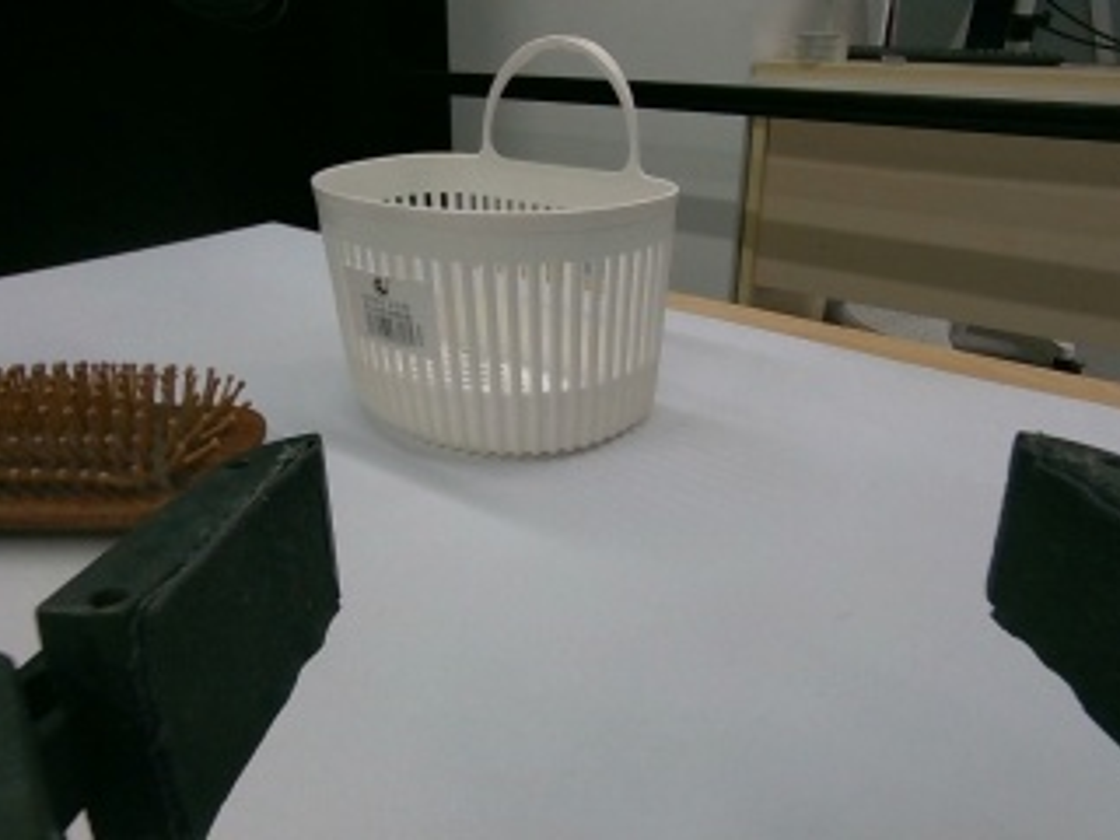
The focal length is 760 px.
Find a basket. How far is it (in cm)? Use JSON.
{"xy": [495, 316], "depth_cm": 27.8}
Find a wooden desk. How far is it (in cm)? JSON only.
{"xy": [1065, 194], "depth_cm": 120.6}
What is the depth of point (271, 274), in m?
0.544
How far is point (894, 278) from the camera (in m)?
1.409
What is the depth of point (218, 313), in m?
0.470
